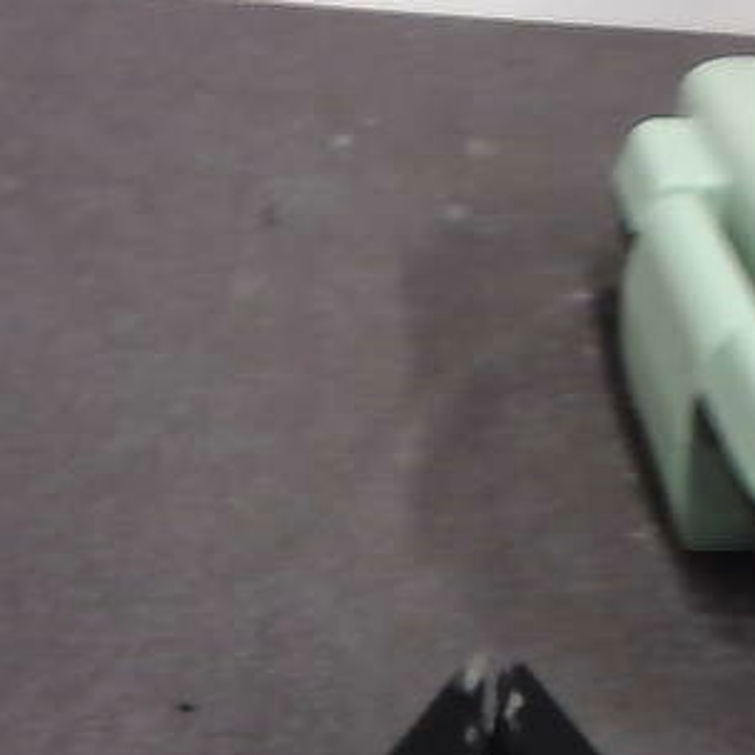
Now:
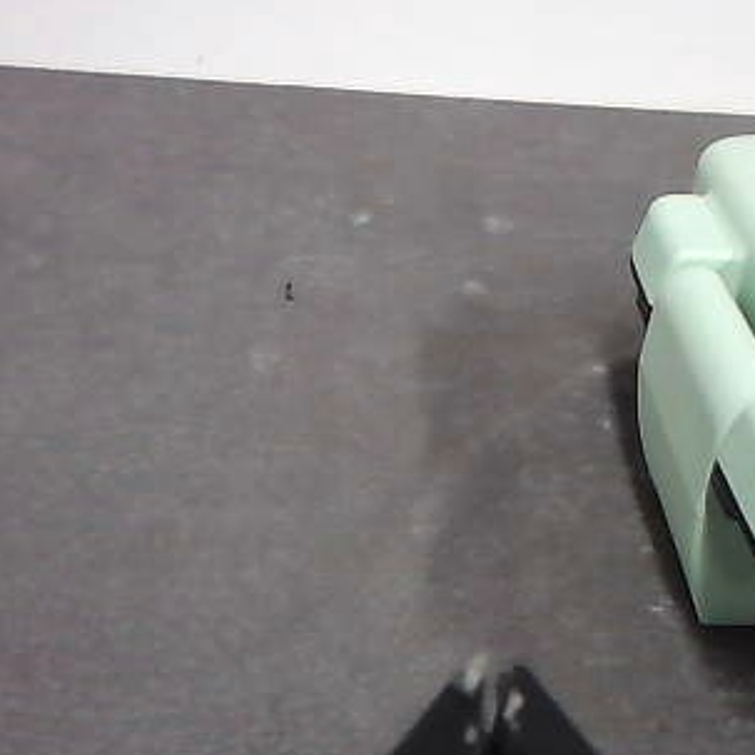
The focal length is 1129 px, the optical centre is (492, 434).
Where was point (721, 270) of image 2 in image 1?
[705, 196]
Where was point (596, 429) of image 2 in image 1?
[579, 356]
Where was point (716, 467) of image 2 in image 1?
[698, 395]
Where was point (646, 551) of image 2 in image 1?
[629, 478]
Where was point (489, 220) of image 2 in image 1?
[471, 143]
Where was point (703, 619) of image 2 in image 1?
[685, 544]
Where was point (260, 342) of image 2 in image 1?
[242, 268]
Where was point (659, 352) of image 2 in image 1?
[641, 280]
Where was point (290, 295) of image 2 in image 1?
[270, 219]
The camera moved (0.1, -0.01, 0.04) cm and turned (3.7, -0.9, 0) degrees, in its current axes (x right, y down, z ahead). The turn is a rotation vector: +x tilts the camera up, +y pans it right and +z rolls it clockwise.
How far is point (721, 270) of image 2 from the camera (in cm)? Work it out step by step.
In image 1: (705, 196)
Lens distortion: small
With the camera's turn undone = (705, 196) rotated by (-3.7, 0.9, 0) degrees = (721, 271)
Parallax in y = 271 - 270 = 1 px, too small to triangulate
Estimated depth ≈ 32.8 cm
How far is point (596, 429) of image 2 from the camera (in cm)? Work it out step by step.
In image 1: (579, 356)
Lens distortion: small
With the camera's turn undone = (579, 356) rotated by (-3.7, 0.9, 0) degrees = (597, 429)
Parallax in x = 597 - 596 = 1 px, too small to triangulate
Estimated depth ≈ 38.7 cm
